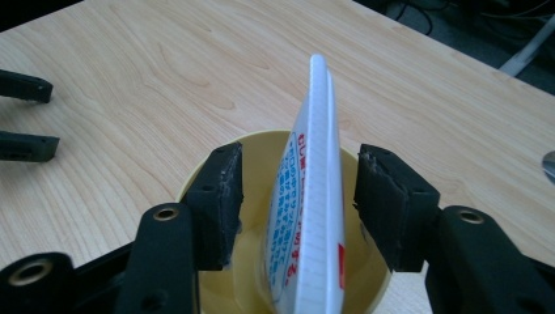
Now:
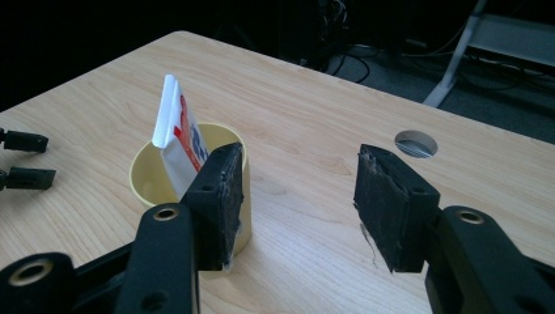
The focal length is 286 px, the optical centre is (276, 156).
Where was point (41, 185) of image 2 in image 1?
[38, 157]
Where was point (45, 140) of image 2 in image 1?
[48, 87]
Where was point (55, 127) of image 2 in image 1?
[64, 67]
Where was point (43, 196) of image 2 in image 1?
[43, 171]
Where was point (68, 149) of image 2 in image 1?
[79, 103]
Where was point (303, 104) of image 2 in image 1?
[402, 82]
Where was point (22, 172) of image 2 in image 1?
[13, 139]
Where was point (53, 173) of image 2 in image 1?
[55, 142]
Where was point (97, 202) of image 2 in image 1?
[113, 193]
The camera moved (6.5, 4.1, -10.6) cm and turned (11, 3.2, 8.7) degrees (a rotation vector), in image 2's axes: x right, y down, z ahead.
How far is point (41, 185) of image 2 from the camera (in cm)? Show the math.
Same point in image 1: (38, 157)
Lens distortion: small
Without the rotation = (38, 157) rotated by (-11, -3.2, -8.7) degrees = (9, 255)
Disparity in y = 255 - 185 = 70 px
Pixels from centre = 255 - 156 = 99 px
Depth = (focal length * move down - pixels from centre * move ahead) / disparity = (286 * 4.1 - 99 * (-10.6)) / 70 = (1172.6 - (-1049.4)) / 70 = 2222 / 70 = 31.7 cm
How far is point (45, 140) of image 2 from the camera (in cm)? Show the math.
Same point in image 1: (48, 87)
Lens distortion: small
Without the rotation = (48, 87) rotated by (-11, -3.2, -8.7) degrees = (21, 178)
Disparity in y = 178 - 140 = 38 px
Pixels from centre = 178 - 156 = 22 px
Depth = (focal length * move down - pixels from centre * move ahead) / disparity = (286 * 4.1 - 22 * (-10.6)) / 38 = (1172.6 - (-233.2)) / 38 = 1405.8 / 38 = 37.0 cm
